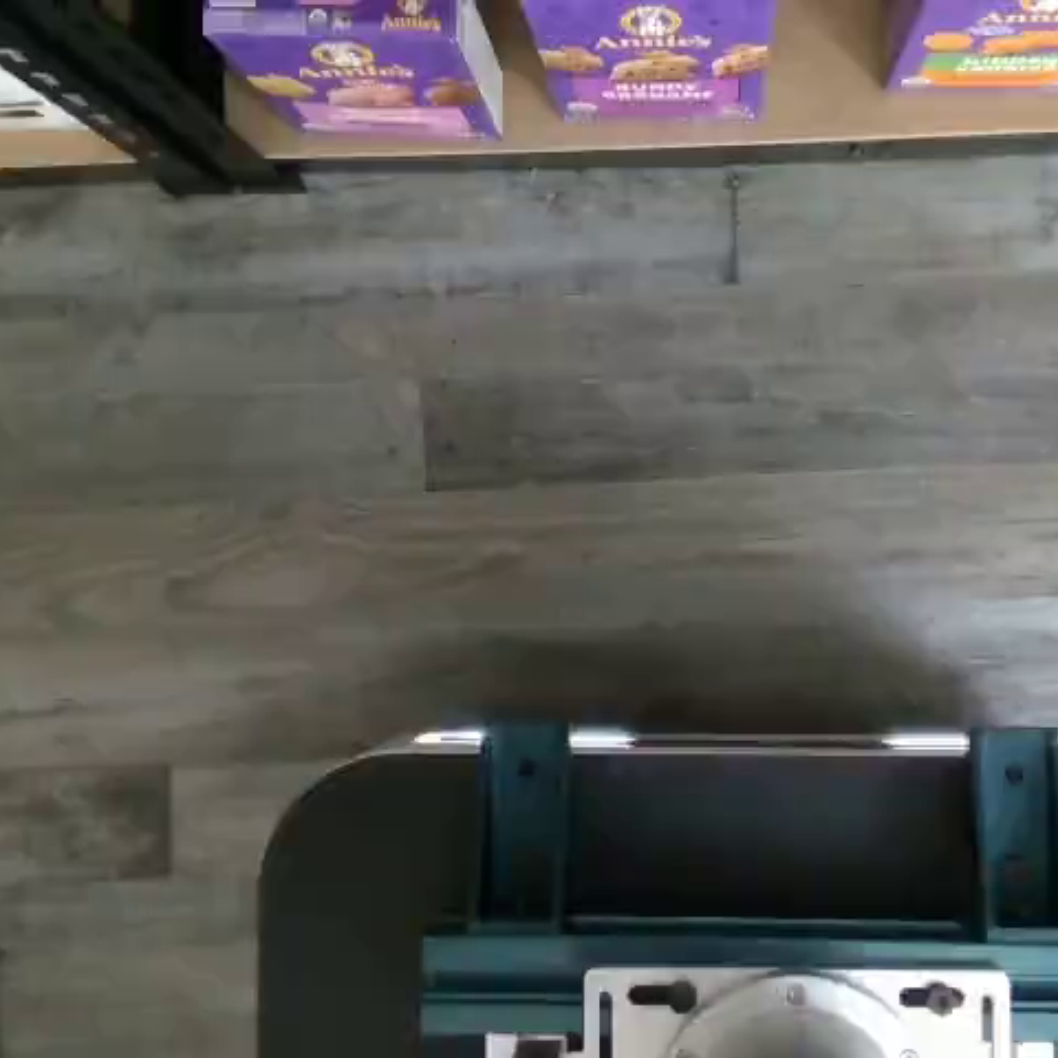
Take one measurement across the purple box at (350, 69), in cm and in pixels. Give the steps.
True size ≈ 16.5 cm
Endpoints: (236, 69), (499, 69)
Size in the image = 499 − 236 = 263 px
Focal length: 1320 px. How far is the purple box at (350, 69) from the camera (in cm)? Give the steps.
Distance from the camera = focal length × true size ÷ size in the image = 1320 × 16.5 ÷ 263 = 82.8 cm
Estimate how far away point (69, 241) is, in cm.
100.1
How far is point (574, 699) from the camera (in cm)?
98.6
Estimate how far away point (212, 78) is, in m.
0.881
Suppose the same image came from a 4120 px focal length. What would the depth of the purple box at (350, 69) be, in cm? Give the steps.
Distance from the camera = focal length × true size ÷ size in the image = 4120 × 16.5 ÷ 263 = 258.5 cm
